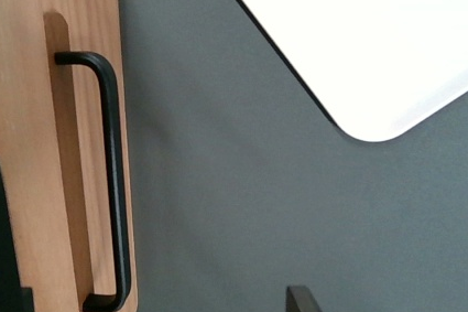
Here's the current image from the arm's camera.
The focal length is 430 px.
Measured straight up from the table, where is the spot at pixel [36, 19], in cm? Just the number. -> 15.5
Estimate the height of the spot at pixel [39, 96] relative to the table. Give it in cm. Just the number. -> 16.6
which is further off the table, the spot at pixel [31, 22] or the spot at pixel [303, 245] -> spot at pixel [31, 22]
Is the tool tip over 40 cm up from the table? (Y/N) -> N
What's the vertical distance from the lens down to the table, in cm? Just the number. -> 36.0
